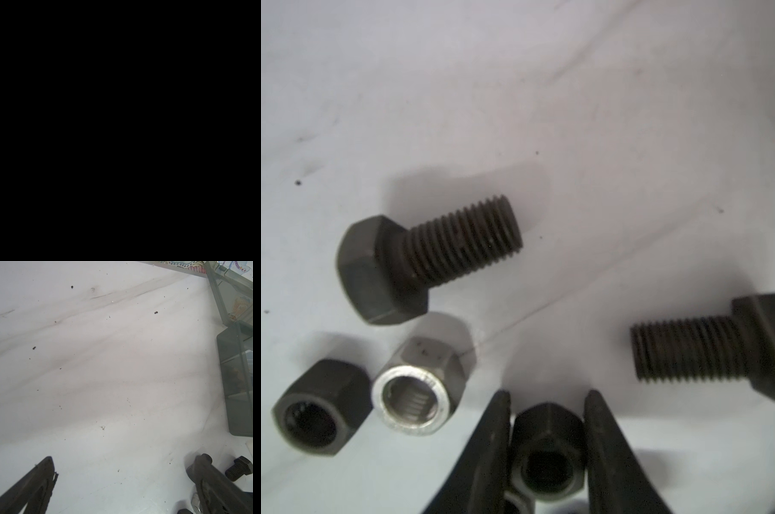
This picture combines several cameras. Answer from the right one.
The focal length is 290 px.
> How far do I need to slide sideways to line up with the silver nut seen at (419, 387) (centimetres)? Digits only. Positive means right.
-4.0
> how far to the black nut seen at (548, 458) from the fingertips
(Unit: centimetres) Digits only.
1.2
